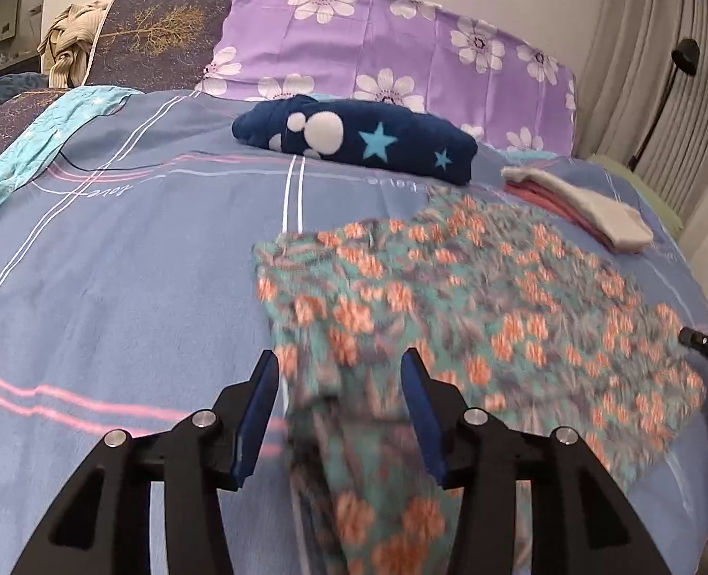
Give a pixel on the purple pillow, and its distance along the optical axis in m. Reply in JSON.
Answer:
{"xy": [398, 43], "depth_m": 0.825}

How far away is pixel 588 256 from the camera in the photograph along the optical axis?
0.340m

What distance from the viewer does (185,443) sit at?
65 millimetres

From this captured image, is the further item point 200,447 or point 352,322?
point 352,322

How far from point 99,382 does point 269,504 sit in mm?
115

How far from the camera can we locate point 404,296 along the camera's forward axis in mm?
204

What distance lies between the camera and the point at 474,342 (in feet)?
0.600

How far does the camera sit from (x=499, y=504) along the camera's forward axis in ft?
0.164

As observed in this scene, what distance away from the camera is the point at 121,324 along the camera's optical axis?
161 mm

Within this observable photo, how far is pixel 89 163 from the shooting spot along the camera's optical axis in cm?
33.2

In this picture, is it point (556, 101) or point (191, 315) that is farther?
point (556, 101)

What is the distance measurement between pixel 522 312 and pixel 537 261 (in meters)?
0.116

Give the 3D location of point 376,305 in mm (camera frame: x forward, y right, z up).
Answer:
(193, 14, -11)

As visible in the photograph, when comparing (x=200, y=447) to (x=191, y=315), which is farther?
(x=191, y=315)

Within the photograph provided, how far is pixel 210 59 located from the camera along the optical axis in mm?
731

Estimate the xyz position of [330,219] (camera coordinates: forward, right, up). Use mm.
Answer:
(278, -20, 60)

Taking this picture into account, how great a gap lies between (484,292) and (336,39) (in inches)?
38.46

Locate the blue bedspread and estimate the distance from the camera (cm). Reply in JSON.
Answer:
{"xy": [113, 276], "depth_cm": 18.7}

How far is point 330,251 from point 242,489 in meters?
0.165
